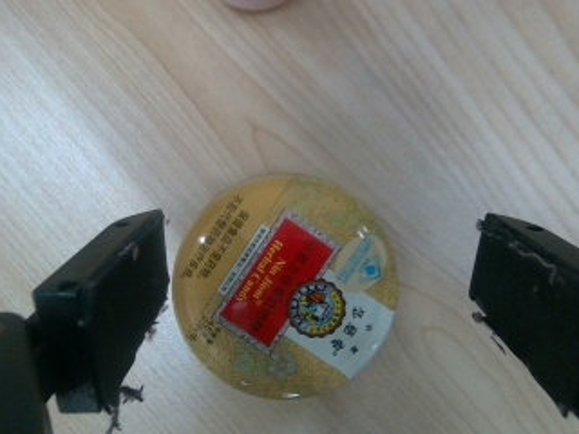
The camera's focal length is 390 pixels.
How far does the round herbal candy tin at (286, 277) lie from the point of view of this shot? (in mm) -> 120 mm
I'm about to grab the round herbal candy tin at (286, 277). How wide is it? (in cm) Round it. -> 7 cm
